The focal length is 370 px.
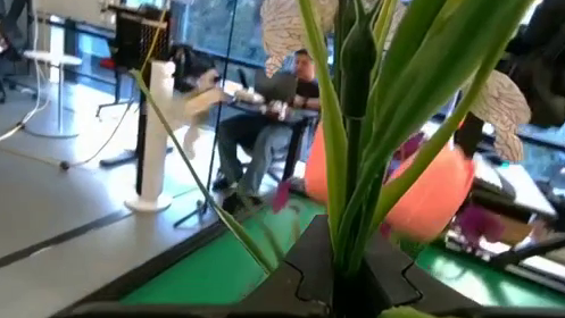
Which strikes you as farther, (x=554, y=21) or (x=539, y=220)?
(x=539, y=220)

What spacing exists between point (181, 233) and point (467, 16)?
2370 mm

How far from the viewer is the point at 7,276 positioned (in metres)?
1.689

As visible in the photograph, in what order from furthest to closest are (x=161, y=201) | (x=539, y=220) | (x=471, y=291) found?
(x=161, y=201) → (x=539, y=220) → (x=471, y=291)

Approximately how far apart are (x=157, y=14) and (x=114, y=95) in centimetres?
209.2

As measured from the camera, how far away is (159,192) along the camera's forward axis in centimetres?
253.8

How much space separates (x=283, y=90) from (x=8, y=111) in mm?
2658

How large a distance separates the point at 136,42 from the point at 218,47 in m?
1.421

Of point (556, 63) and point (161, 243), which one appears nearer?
point (556, 63)

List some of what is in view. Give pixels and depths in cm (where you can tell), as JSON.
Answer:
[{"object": "desk", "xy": [247, 106], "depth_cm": 234.2}, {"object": "white heads", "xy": [282, 19]}]

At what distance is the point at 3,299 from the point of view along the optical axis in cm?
156.6

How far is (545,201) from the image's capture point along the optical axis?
3.700 feet

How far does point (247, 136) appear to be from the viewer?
285.2 centimetres

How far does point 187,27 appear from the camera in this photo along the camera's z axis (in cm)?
381.7

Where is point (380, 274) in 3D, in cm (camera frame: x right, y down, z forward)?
(1.8, 2.2, 6.7)

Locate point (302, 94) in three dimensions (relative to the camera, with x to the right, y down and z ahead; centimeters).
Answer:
(15.0, -45.8, 264.8)

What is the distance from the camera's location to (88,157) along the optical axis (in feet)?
9.785

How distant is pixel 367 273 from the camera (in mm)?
70
